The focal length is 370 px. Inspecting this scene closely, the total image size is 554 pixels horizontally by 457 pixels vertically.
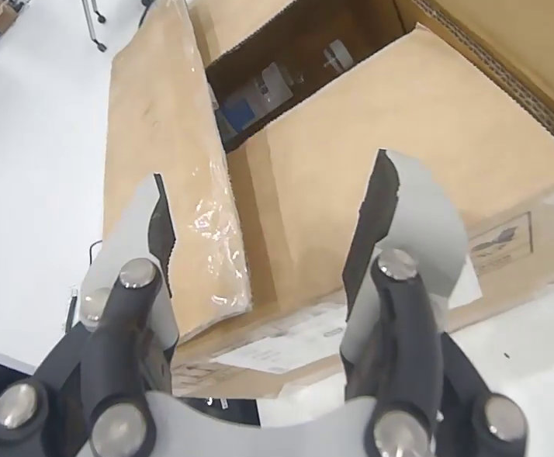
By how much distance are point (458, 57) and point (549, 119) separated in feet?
0.172

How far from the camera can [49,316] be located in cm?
163.3

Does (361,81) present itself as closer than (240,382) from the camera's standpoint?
Yes

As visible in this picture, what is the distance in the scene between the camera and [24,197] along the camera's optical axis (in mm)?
2130

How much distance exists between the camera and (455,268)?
86 millimetres

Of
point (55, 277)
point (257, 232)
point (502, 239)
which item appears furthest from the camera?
point (55, 277)

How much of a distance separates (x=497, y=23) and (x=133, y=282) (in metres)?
0.167

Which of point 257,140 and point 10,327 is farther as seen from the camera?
point 10,327

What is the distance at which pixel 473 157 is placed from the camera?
135 mm

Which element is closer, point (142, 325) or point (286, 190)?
point (142, 325)

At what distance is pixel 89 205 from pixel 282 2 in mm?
1803

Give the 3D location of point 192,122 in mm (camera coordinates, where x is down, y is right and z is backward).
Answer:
(-60, -50, -207)

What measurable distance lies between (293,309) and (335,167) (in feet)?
0.222

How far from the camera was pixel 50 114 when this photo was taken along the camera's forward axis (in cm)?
239.4

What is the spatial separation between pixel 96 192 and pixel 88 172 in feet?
0.610

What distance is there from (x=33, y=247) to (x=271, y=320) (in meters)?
2.137

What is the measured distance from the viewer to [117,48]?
222.8 centimetres

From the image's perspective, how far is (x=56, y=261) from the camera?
175.1 cm

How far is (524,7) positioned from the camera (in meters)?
0.134

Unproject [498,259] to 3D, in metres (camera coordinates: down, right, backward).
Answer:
(0.014, 0.091, -0.157)

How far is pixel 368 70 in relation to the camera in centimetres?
19.2

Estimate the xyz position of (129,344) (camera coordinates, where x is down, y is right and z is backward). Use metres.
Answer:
(0.022, -0.028, -0.072)

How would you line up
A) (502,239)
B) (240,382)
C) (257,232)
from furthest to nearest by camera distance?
(240,382) → (257,232) → (502,239)
